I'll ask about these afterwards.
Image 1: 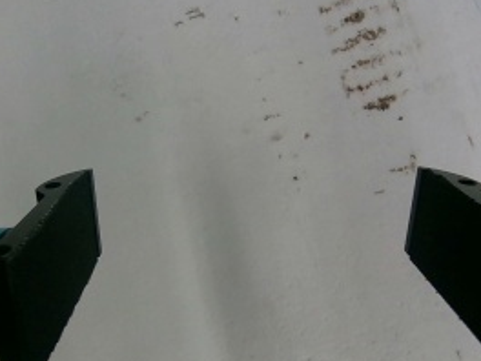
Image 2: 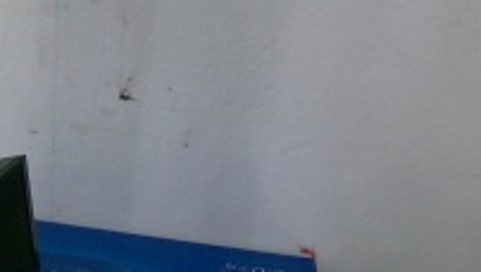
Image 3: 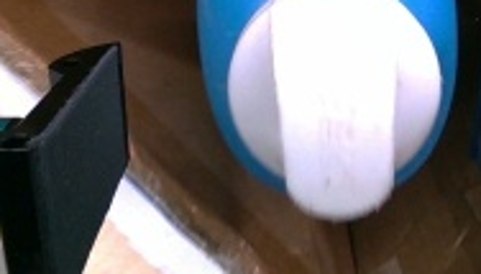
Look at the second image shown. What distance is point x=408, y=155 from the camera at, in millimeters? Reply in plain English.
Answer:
It's 278 mm away.
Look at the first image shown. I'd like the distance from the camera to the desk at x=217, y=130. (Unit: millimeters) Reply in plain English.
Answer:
The camera is 196 mm from the desk at x=217, y=130.
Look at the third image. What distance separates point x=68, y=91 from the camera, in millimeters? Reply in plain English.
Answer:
Maybe 85 mm.
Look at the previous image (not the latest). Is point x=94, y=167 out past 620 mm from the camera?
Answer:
No.
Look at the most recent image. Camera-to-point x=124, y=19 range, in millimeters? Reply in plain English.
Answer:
Point x=124, y=19 sits about 183 mm away.
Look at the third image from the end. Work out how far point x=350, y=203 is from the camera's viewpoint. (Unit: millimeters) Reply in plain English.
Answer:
About 199 mm from the camera.
